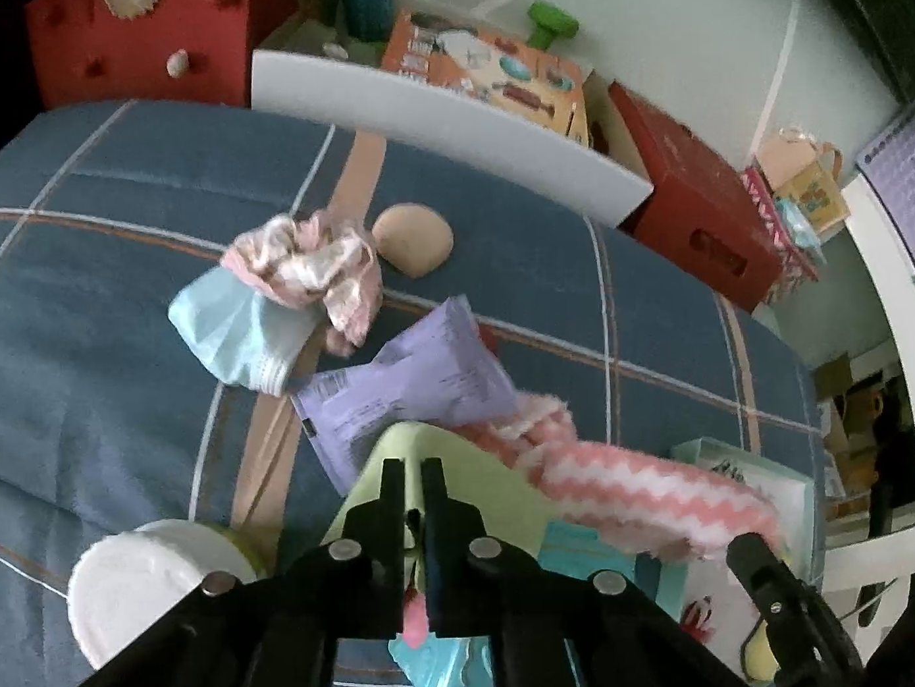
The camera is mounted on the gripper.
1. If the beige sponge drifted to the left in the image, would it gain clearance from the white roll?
no
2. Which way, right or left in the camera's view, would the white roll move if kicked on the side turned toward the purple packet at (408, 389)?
left
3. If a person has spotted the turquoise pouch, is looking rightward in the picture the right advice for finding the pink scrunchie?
no
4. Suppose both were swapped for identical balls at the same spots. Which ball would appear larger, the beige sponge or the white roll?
the white roll
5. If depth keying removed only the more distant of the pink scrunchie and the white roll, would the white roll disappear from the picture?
no
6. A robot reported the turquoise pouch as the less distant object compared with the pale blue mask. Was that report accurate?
yes
